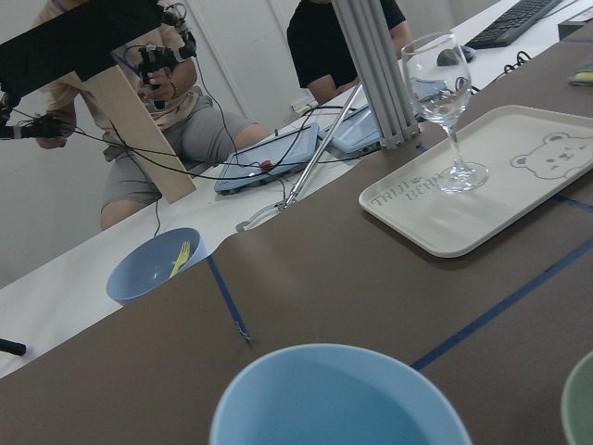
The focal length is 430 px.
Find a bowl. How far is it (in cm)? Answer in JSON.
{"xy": [145, 269], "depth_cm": 86.1}
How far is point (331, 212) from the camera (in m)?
0.68
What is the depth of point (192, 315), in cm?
60.8
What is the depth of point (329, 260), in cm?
58.2
